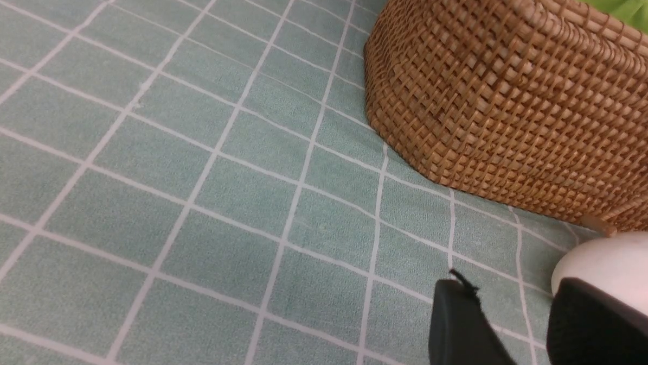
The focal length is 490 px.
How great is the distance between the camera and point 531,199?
327mm

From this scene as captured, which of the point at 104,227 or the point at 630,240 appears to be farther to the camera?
the point at 630,240

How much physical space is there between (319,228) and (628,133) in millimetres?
190

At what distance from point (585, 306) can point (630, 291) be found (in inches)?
8.00

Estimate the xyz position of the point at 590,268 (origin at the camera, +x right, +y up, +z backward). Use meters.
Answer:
(0.151, -0.049, -0.279)

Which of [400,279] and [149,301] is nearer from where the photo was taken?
[149,301]

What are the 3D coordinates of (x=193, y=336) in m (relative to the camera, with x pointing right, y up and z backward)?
(-0.051, -0.061, -0.192)

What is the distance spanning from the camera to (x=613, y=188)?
320 millimetres

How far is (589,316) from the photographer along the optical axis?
10.2 centimetres

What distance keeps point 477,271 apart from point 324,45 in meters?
0.20

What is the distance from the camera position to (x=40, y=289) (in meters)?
0.18

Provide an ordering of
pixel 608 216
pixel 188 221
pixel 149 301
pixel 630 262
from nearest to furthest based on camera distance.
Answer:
pixel 149 301, pixel 188 221, pixel 630 262, pixel 608 216

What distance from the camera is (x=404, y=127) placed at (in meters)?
0.31

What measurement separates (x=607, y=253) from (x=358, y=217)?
146 mm

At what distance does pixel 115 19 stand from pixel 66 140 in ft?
0.35

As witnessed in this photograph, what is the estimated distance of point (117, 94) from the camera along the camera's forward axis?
0.26 meters

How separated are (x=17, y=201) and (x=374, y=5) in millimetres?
355

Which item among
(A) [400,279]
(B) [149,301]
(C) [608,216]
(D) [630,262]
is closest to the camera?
(B) [149,301]

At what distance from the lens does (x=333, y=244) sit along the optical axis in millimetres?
251

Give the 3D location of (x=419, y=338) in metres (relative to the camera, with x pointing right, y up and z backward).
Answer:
(0.046, -0.075, -0.234)

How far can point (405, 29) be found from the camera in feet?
1.03

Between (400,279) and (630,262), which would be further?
(630,262)

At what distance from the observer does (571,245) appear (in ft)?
1.09
